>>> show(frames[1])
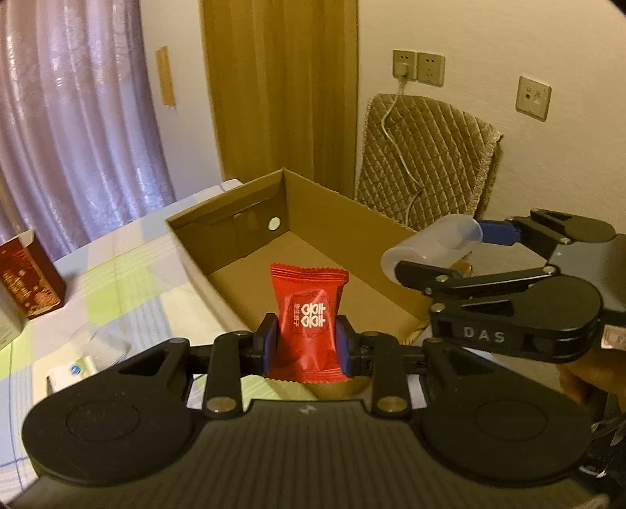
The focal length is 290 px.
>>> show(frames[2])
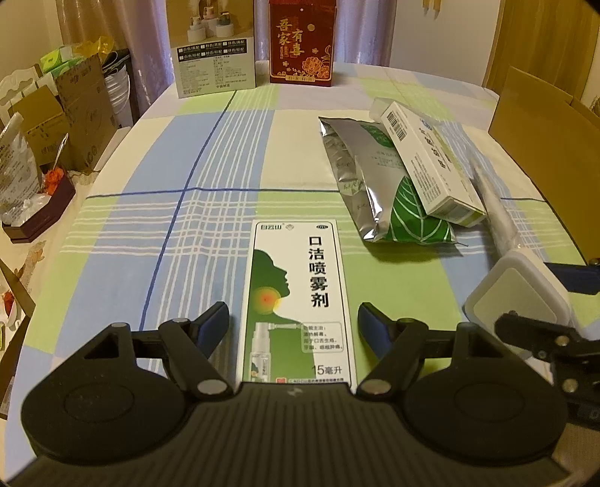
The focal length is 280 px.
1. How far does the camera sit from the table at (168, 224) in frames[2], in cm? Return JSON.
{"answer_cm": 22.2}
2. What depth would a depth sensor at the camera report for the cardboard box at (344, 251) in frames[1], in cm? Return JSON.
{"answer_cm": 45.1}
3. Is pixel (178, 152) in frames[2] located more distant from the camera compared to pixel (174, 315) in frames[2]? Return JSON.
{"answer": true}
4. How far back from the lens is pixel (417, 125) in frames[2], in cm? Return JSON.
{"answer_cm": 23.0}
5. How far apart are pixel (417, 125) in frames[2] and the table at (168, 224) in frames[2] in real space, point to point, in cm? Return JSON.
{"answer_cm": 24.2}
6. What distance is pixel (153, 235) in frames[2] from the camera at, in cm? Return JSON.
{"answer_cm": 21.4}
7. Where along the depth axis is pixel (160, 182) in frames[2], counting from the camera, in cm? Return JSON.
{"answer_cm": 25.8}
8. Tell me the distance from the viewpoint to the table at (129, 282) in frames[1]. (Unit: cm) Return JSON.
{"answer_cm": 45.9}
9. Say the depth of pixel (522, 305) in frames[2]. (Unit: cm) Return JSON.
{"answer_cm": 12.1}
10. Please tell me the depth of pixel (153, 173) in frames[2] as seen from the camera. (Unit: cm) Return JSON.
{"answer_cm": 26.9}
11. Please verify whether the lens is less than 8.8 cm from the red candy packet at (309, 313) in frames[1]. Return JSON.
{"answer": false}
